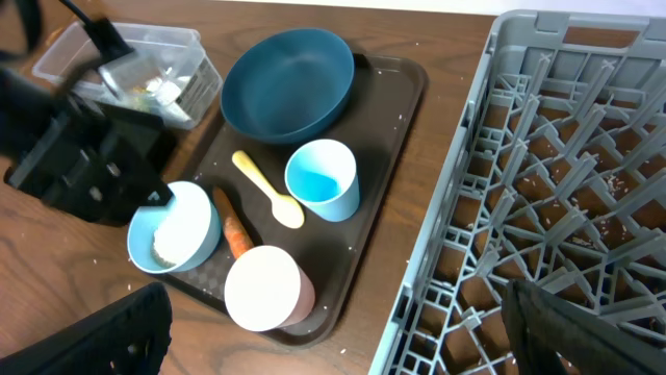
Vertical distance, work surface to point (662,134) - 3 inches.
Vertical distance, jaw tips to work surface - 11 inches.
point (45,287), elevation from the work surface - 0 inches.
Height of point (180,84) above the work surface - 3 inches.
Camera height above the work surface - 15 inches.
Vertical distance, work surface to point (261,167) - 0 inches.
